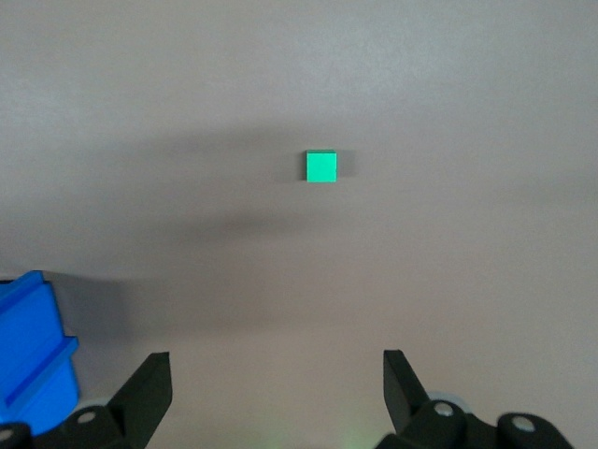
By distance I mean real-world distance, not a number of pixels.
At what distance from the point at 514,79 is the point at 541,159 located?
0.109 metres

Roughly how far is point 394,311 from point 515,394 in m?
0.262

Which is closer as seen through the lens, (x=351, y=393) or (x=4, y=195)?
(x=4, y=195)

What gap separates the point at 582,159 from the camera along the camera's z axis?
1.497 feet

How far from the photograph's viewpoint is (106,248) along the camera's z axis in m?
0.511

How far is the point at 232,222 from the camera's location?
494 millimetres

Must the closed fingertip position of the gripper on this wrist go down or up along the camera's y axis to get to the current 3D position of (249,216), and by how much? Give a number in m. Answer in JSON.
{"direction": "up", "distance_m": 0.073}

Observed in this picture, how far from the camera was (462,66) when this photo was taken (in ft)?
1.389

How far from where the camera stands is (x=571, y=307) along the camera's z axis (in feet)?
1.733

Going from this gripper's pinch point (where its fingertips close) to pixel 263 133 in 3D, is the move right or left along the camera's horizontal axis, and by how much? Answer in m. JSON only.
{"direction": "left", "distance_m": 0.036}

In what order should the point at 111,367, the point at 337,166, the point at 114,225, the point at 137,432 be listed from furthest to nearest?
the point at 111,367, the point at 114,225, the point at 337,166, the point at 137,432

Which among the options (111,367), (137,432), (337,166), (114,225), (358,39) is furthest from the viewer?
(111,367)

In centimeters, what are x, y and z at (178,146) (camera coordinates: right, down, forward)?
(-15.6, -10.2, 46.1)

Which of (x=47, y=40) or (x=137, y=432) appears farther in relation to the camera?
(x=47, y=40)

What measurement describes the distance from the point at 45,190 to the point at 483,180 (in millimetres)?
583

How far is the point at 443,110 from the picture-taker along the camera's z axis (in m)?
0.440

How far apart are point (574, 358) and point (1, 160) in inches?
34.45

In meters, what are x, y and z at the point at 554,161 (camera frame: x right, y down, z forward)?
(0.324, -0.083, 0.458)

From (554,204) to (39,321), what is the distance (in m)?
0.722

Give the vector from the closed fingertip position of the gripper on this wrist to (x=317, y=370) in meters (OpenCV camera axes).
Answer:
(0.036, 0.172, 0.413)

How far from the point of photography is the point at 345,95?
0.437m

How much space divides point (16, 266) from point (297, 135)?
45.1 centimetres

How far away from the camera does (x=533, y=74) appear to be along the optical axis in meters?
0.424

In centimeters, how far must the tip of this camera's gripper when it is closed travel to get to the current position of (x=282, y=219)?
33.5

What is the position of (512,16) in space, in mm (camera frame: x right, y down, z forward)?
(239, -237, 405)

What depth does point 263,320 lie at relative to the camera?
546mm
